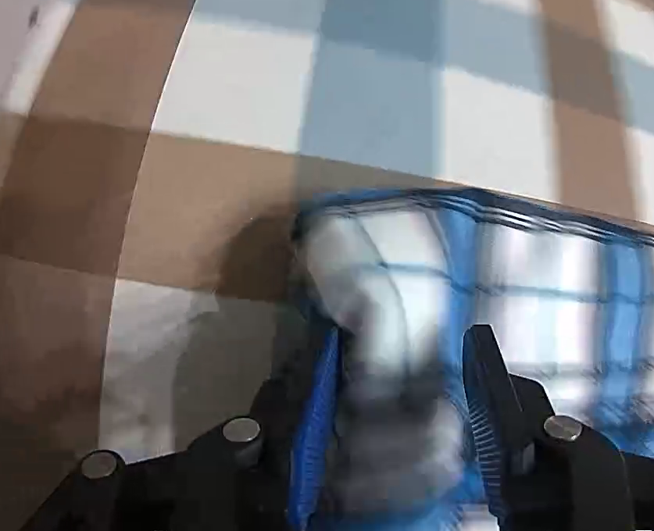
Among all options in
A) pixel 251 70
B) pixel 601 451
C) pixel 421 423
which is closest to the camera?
pixel 601 451

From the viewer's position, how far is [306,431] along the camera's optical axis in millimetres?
83

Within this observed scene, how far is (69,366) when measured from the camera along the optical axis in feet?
0.444

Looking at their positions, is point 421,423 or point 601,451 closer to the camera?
point 601,451

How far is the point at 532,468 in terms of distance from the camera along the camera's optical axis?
0.233 feet

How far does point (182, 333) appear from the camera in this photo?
0.145 metres

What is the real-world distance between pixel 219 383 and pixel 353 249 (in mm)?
58

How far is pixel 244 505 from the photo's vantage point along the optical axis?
0.223 feet

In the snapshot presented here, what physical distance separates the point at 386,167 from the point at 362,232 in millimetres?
44

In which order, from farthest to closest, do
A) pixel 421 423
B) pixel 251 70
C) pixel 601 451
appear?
pixel 251 70 → pixel 421 423 → pixel 601 451

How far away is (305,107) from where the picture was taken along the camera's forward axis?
171 mm

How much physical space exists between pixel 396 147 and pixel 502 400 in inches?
4.44

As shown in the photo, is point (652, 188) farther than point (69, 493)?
Yes

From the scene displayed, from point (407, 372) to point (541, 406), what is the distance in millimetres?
47

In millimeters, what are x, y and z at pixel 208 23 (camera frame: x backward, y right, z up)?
(-171, -50, 94)

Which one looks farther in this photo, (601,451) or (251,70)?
(251,70)

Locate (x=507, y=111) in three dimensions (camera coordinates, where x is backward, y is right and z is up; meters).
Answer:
(-0.186, 0.075, 0.065)

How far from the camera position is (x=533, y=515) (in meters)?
0.064

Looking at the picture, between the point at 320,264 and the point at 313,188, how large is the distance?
4.0cm

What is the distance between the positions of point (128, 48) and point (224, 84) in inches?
1.73

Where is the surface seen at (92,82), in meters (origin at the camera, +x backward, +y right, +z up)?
(-0.158, -0.091, 0.066)

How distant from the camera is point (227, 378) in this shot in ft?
0.472

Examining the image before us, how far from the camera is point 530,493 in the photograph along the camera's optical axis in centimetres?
6.7
